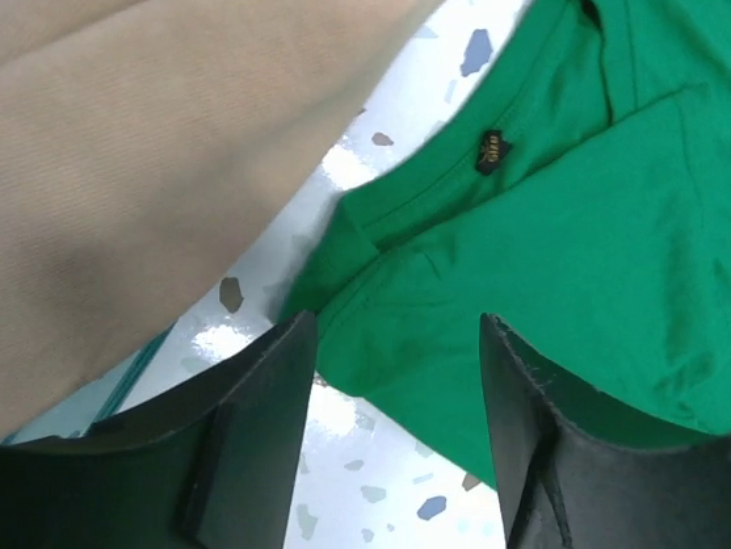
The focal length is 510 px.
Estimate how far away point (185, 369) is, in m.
0.187
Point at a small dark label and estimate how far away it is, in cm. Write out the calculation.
Position in the image: (492, 147)
Opposite edges: (478, 169), (500, 137)
Apparent size = √((500 - 478)² + (169 - 137)²) = 39 px
Actual size ≈ 1.7 cm
Distance = focal length · actual size / apparent size = 510 · 1.7 / 39 = 22.2 cm
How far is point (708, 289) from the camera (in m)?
0.301
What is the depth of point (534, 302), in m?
0.247
